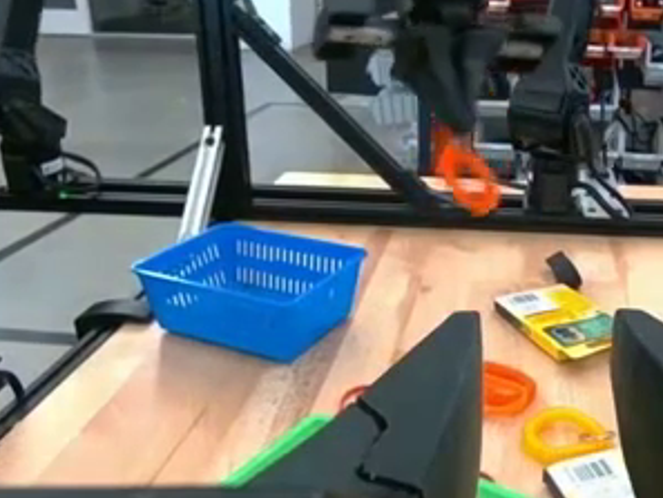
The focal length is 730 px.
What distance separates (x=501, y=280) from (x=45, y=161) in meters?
0.546

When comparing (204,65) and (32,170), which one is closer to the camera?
(204,65)

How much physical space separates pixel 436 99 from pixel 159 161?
3.140m

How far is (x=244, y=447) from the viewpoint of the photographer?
0.467 m

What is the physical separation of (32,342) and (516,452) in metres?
2.103

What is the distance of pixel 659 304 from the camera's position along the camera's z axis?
1.971 ft

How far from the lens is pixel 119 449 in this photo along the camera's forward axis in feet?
1.561

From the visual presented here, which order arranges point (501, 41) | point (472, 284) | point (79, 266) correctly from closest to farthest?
point (501, 41) → point (472, 284) → point (79, 266)

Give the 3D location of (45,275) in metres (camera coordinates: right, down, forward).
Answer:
(-0.965, 0.088, 2.737)

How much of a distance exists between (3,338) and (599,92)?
6.549 feet

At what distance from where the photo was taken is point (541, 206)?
0.764 m

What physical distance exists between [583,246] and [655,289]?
4.53 inches

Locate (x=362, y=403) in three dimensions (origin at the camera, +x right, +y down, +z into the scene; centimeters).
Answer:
(0.4, 1.6, 7.5)

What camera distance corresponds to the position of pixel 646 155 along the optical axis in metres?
2.238

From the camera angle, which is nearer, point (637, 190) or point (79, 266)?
point (637, 190)

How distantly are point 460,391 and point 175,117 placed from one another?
13.895 ft

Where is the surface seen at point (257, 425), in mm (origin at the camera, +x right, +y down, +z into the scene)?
(-44, 113, 488)

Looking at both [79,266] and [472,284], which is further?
[79,266]

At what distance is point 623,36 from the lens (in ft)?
7.070

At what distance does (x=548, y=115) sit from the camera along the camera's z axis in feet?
2.329

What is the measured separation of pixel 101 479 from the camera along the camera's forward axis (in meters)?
0.451

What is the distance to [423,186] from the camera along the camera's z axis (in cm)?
80.0

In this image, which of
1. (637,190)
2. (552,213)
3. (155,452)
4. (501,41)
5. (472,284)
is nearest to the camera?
(155,452)
